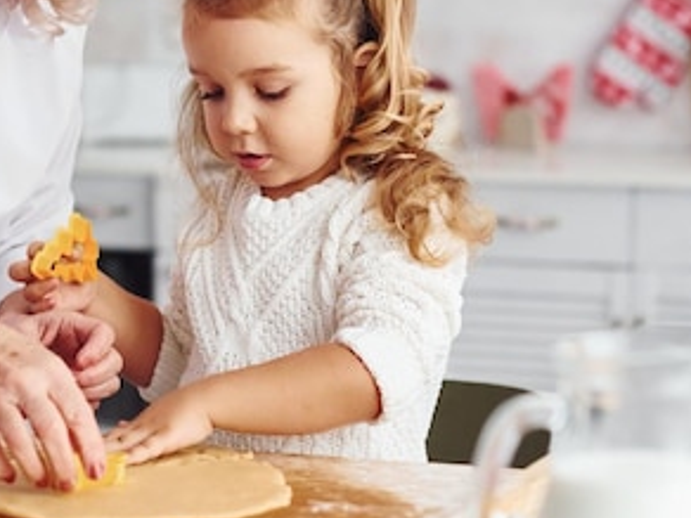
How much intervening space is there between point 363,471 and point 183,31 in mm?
465

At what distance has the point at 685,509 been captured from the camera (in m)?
1.07

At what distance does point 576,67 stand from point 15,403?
3245 millimetres

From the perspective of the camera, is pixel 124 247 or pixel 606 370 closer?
pixel 606 370

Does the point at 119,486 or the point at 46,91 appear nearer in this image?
the point at 119,486

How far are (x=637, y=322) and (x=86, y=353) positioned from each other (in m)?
2.35

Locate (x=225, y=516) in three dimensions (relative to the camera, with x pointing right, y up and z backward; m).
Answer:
(-0.08, -0.18, -1.43)

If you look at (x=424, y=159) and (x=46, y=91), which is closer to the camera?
(x=424, y=159)

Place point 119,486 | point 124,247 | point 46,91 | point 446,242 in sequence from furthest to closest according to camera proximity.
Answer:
point 124,247
point 46,91
point 446,242
point 119,486

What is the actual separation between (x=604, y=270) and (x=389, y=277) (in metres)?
2.27

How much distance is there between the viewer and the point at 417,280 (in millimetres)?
1779

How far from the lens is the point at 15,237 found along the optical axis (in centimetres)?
234

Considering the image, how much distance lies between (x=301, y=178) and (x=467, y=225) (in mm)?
183

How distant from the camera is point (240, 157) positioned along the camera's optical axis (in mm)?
1829

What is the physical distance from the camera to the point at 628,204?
13.0ft

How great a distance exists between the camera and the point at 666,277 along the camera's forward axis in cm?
397

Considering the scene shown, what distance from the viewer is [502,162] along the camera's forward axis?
4.23 metres

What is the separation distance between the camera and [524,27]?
15.2ft

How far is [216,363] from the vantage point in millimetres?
1896

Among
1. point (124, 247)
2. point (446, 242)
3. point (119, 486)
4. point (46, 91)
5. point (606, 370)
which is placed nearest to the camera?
point (606, 370)

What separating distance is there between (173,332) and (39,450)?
1.68ft

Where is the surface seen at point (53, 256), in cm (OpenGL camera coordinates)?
(-26, 0, -181)

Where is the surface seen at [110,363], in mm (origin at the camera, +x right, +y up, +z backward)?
(-216, -96, -1844)
